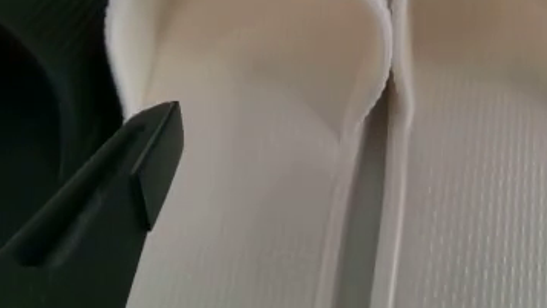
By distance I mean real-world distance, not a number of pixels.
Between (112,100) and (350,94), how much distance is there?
101 millimetres

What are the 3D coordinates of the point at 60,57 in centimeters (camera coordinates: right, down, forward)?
(-7.0, -3.2, 17.6)

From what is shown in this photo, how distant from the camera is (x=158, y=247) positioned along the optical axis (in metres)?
0.222

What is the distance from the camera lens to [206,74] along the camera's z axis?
0.233 m

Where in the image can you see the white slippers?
(308, 221)

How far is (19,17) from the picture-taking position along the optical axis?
17.2cm

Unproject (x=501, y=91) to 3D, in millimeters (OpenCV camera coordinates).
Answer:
(96, -27, 201)

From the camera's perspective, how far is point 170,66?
0.228 metres

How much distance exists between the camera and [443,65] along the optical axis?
0.211 metres

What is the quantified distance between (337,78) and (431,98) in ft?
0.149

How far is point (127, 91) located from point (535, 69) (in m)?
0.162

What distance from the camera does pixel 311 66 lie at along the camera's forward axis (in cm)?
23.3

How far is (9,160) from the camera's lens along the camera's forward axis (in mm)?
236

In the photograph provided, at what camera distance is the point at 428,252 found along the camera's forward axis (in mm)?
189
